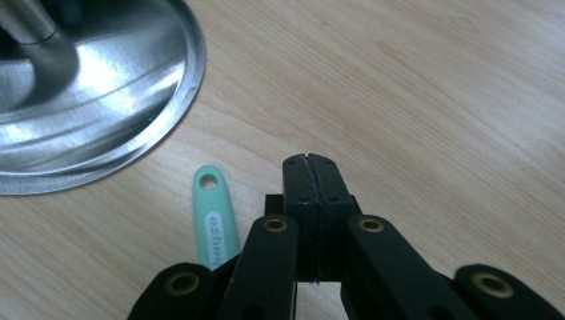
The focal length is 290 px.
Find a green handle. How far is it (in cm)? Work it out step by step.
Location: (215, 216)
Endpoints: (194, 219), (233, 215)
Size in the image = sqrt((233 - 194)^2 + (219 - 215)^2) = 39 px
Physical size: about 1.7 cm
Distance = focal length * physical size / size in the image = 290 * 1.7 / 39 = 12.6 cm
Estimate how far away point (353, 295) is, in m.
0.072
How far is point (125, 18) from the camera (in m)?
0.156
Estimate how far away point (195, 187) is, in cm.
12.9
